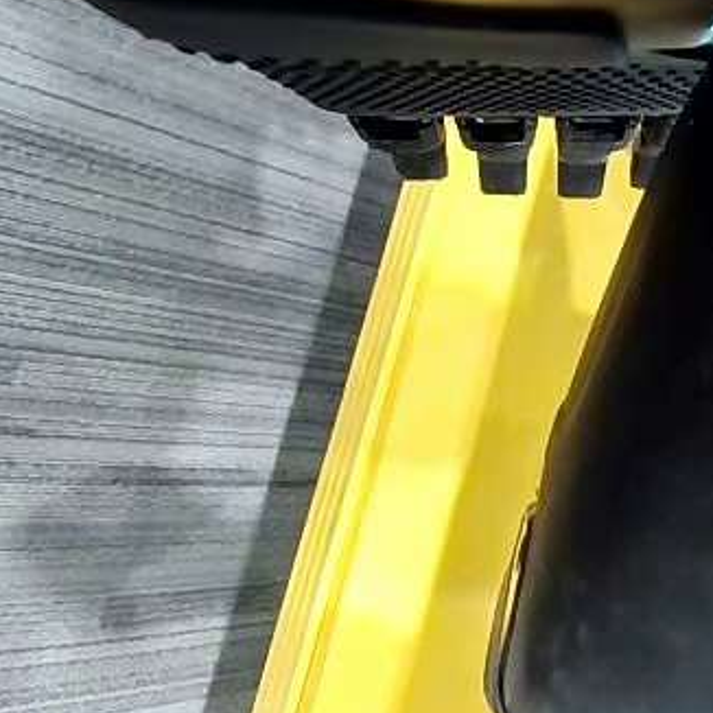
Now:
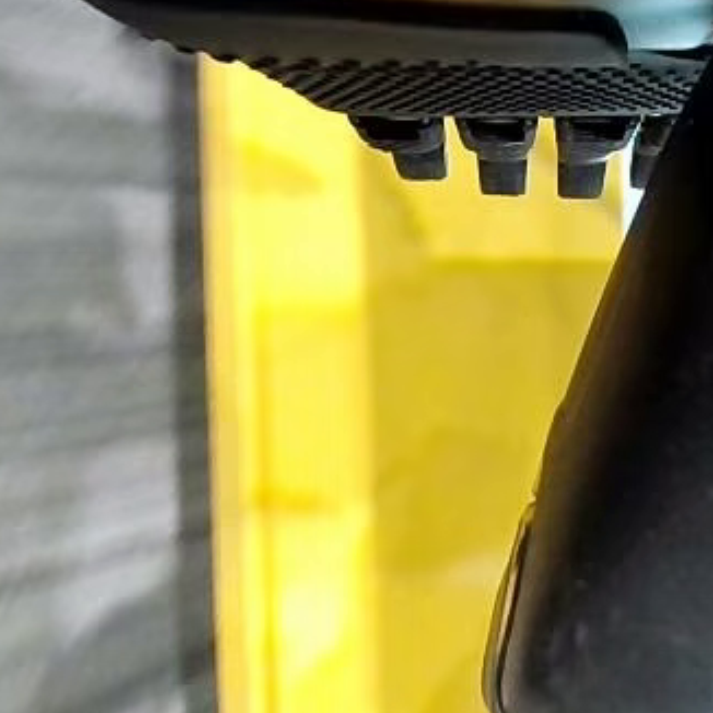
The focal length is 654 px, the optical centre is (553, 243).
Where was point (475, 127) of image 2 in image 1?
on the gripper
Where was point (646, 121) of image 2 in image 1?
on the gripper
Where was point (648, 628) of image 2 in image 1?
on the gripper
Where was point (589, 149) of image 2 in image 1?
on the gripper
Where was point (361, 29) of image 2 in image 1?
on the gripper
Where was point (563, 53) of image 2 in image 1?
on the gripper
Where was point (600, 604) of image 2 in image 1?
on the gripper
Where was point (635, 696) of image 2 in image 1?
on the gripper
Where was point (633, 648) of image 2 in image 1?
on the gripper
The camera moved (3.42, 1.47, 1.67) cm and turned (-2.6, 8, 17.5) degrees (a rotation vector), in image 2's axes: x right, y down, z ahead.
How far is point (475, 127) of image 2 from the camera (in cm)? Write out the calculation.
Same point in image 1: it moves with the camera, so can't triangulate
Depth by eye ≈ 15.8 cm
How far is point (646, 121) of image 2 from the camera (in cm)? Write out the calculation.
Same point in image 1: it moves with the camera, so can't triangulate
Depth by eye ≈ 14.7 cm
